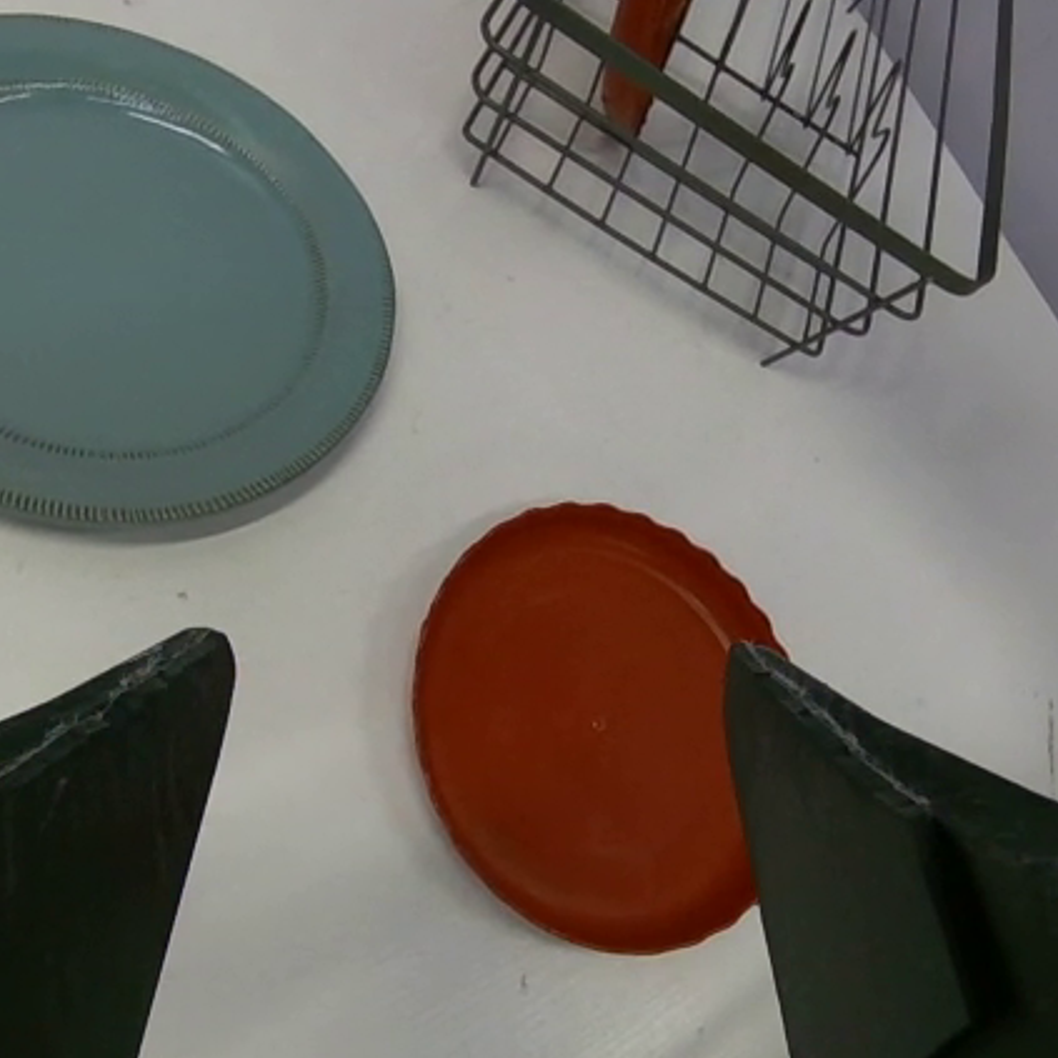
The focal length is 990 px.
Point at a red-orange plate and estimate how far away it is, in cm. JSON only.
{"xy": [579, 631], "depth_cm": 39.7}
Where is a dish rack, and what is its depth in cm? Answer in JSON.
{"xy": [786, 181], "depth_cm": 40.4}
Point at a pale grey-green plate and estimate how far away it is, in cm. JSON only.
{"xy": [56, 261], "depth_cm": 35.8}
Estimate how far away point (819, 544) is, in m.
0.478
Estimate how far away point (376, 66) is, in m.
0.479
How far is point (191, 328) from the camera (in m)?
0.370
